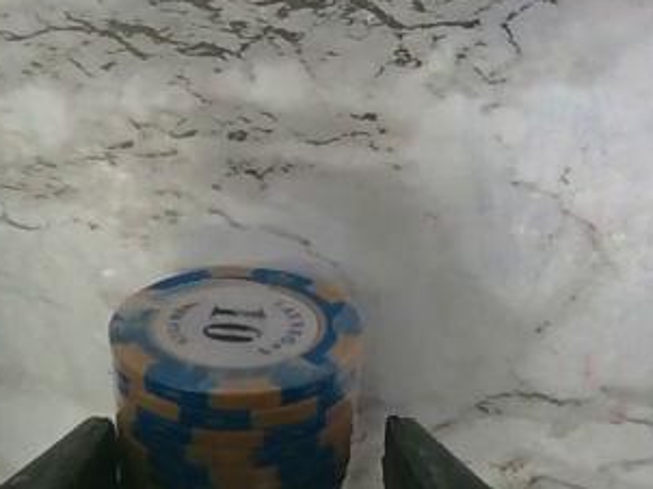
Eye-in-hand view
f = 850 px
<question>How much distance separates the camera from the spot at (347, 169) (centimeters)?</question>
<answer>Roughly 14.4 cm from the viewpoint.</answer>
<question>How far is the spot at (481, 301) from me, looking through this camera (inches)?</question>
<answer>That's 5.9 in.</answer>
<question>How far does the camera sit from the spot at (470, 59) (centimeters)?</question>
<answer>Maybe 13.6 cm.</answer>
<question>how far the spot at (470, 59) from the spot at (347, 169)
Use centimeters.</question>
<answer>About 2.6 cm, straight-line.</answer>
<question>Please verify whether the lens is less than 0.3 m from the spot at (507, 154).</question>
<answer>Yes.</answer>
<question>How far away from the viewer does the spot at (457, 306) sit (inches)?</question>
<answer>It's 6.0 in away.</answer>
